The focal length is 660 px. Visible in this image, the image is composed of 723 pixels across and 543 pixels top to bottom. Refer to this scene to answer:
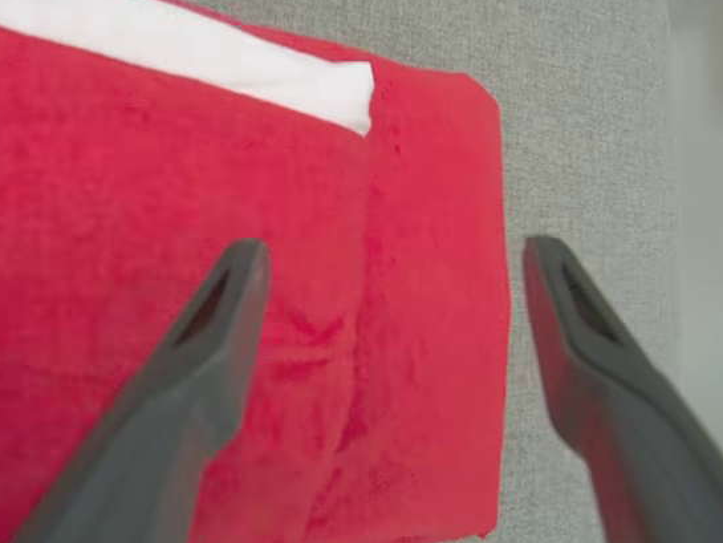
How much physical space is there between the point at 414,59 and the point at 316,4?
47mm

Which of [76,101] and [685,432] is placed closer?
[685,432]

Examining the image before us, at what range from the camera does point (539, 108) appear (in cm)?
29.9

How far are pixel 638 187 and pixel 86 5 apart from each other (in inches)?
10.71

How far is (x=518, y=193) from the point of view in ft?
0.944

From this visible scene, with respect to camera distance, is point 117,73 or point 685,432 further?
point 117,73

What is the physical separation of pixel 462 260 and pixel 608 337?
16.0 cm

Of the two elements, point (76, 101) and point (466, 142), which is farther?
point (466, 142)

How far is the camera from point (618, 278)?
1.016 ft

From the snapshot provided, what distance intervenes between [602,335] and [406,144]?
0.158m

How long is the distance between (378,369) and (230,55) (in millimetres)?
113

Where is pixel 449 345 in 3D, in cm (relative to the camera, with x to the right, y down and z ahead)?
(3.2, 2.6, 24.0)

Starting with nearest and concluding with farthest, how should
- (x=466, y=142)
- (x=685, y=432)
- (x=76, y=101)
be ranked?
(x=685, y=432), (x=76, y=101), (x=466, y=142)

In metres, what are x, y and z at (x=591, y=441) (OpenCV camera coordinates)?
(0.028, 0.020, 0.082)

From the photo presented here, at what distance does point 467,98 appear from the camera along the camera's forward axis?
25.7 centimetres

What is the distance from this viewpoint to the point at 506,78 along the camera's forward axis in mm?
290

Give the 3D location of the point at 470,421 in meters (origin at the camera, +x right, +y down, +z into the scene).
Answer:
(0.040, 0.054, 0.247)

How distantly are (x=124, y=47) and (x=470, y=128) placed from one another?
5.69 inches

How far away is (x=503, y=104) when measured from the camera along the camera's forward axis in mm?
288

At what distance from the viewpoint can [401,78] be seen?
0.236 meters

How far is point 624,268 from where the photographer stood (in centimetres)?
31.3

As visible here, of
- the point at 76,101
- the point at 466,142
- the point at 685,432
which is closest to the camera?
the point at 685,432

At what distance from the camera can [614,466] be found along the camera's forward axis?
0.075m
